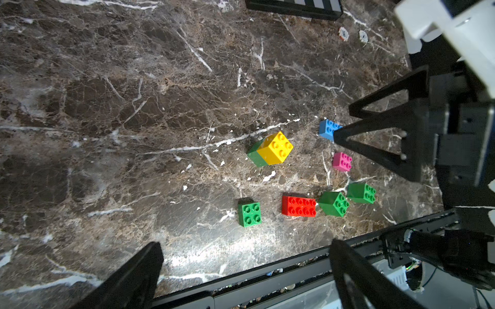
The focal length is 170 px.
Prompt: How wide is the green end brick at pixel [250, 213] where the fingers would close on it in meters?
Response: 0.036m

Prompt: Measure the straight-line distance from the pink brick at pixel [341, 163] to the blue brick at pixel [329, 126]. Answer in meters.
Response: 0.082m

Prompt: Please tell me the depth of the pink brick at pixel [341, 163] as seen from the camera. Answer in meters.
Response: 0.378m

